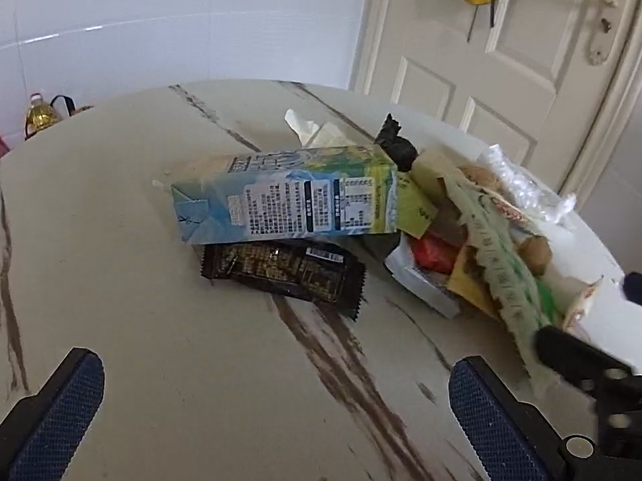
How far away from the viewer does the black wrapper @ (x=283, y=270) sit? In cm, please. Leave out the unit.
Answer:
29
How long would the black wrapper @ (x=283, y=270) be if I held it up to a ruler? In cm, please. Leave out the unit.
Answer:
11
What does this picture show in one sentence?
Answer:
A gripper faces a carton and a heap of crumpled packaging and other litter on a curved, marble-patterned tabletop.
I'm wondering whether the black wrapper @ (x=283, y=270) is less wide than 6 centimeters.
Answer:
yes
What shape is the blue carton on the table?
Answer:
A rectangular box
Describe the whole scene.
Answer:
A pale tabletop with brown marble-like veins holds a blue carton lying on its side, a dark wrapper and a pile of mixed wrappers and scraps. Behind it are a white tiled wall and a cream panelled door. Dark gripper fingers reach in from the bottom of the view.
